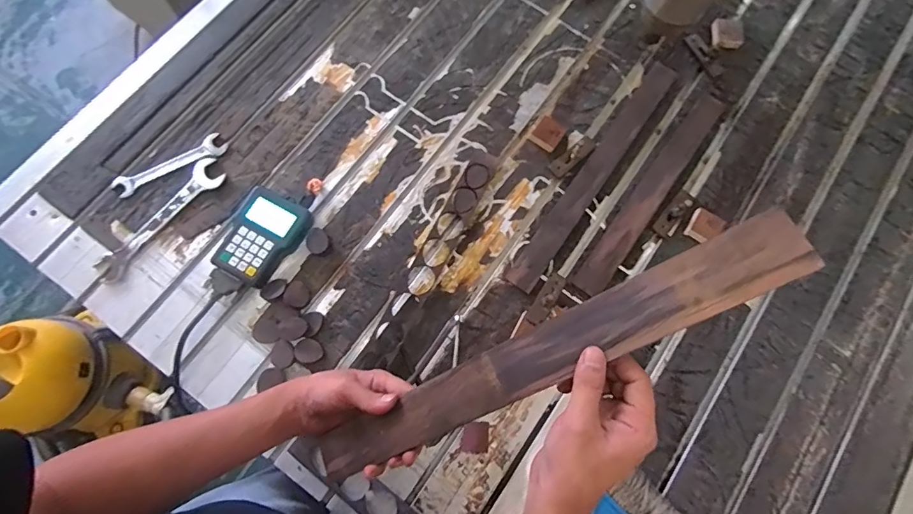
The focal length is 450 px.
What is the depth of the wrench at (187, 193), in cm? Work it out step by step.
Edge pixels: (97, 270), (217, 159)
Actual span across the line of sight ≈ 27.1 cm
Span in pixels = √((217 - 97)² + (270 - 159)²) = 163 px
Distance from the camera = focal length · actual span / span in pixels = 450 · 27.1 / 163 = 74.8 cm
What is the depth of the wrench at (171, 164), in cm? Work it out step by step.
Edge pixels: (120, 193), (227, 143)
Actual span across the line of sight ≈ 20.4 cm
Span in pixels = √((227 - 120)² + (193 - 143)²) = 118 px
Distance from the camera = focal length · actual span / span in pixels = 450 · 20.4 / 118 = 77.8 cm
